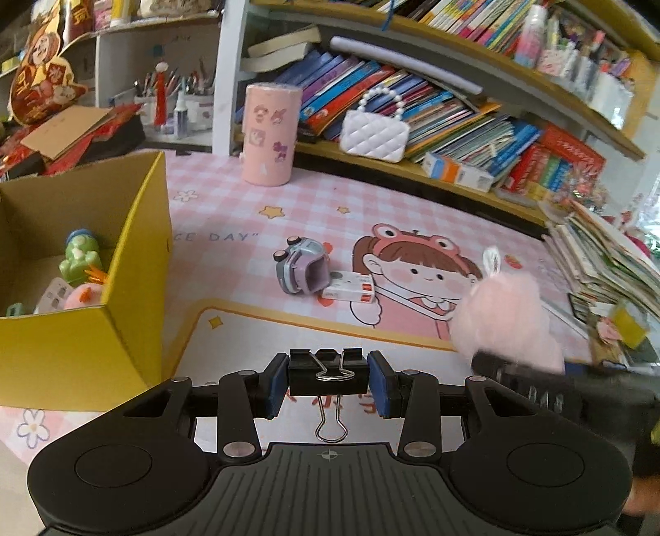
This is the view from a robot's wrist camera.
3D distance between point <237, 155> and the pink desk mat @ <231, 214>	9.4 inches
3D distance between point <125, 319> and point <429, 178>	22.3 inches
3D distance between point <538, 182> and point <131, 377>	34.4 inches
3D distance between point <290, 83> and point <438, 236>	16.7 inches
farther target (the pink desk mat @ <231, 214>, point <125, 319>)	the pink desk mat @ <231, 214>
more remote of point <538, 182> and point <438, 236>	point <538, 182>
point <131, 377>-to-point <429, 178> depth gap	16.3 inches
